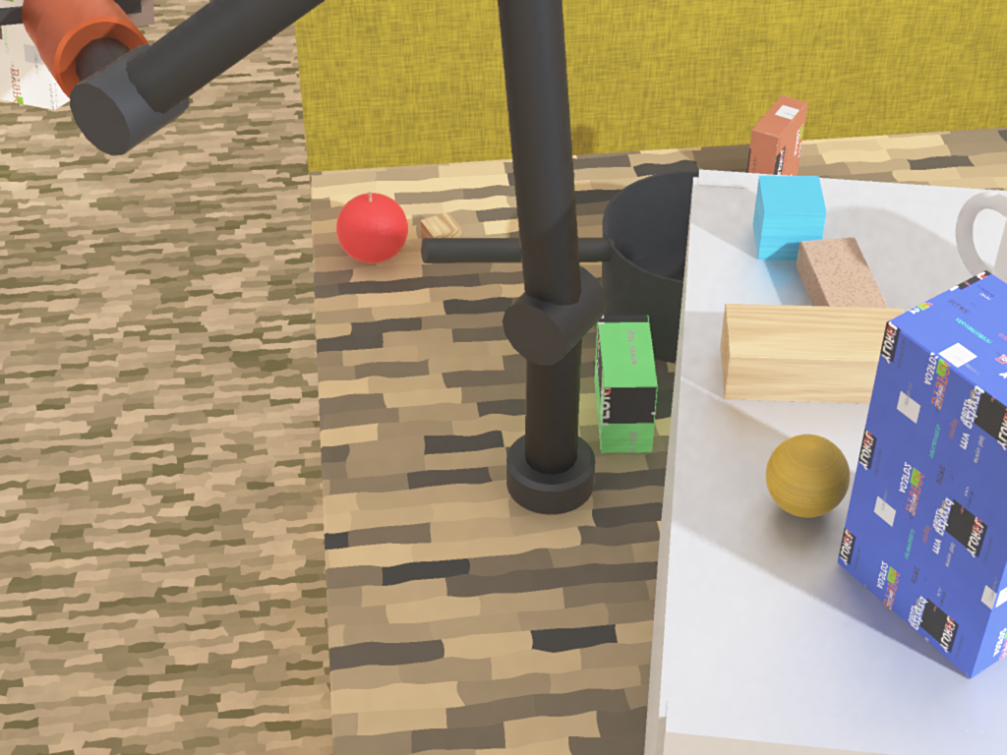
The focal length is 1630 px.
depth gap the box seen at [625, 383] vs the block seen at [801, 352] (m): 0.44
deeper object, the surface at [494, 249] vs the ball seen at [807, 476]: surface at [494, 249]
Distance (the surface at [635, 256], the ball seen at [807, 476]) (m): 0.77
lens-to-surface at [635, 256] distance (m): 1.57
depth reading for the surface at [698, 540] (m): 0.84
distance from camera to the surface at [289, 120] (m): 2.87
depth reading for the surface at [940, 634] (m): 0.78
